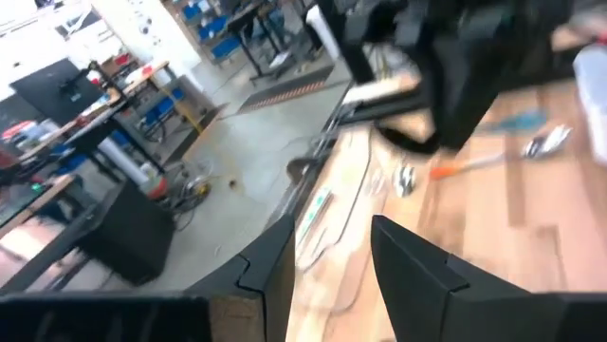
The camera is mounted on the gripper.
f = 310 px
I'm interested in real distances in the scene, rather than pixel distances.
The point at <195, 84> lies at a distance from the point at <287, 82> of about 1.8 m.
The point at <170, 188> and the point at <137, 269> sit about 1.3 m from each other.
In the real scene, the point at <544, 151> and the point at <462, 178> are separated by 0.1 m, point to point.
Seen from the camera, the point at <195, 84> lies at a depth of 5.1 m.
The camera sees the point at <544, 151> at a depth of 0.4 m.
The camera is separated from the point at <170, 188> by 3.3 m.
As for the point at <451, 24> and the point at <137, 269>, the farther away is the point at <137, 269>.
